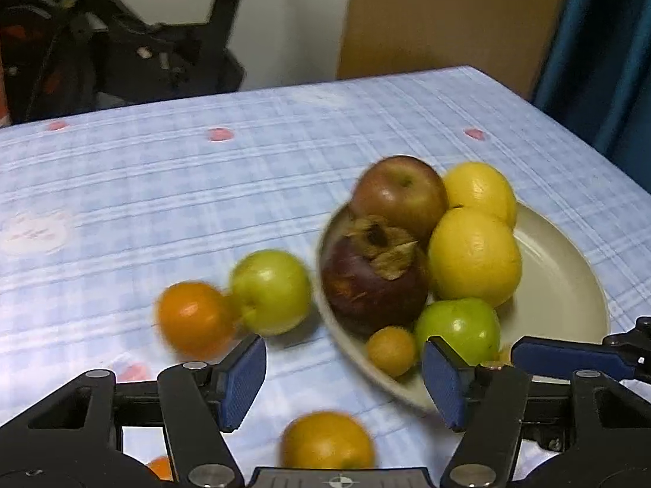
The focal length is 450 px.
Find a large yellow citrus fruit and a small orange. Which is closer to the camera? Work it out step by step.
Large yellow citrus fruit: at (473, 249), depth ≈ 23.6 cm
Small orange: at (193, 314), depth ≈ 20.5 cm
Compare the depths: 20.5 < 23.6
Closer: small orange
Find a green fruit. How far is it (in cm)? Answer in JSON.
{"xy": [467, 325], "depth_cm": 20.9}
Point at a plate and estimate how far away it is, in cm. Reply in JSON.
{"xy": [559, 300], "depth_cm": 28.3}
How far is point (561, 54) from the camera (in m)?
0.58
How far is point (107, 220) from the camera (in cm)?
29.0
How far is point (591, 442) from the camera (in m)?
0.06
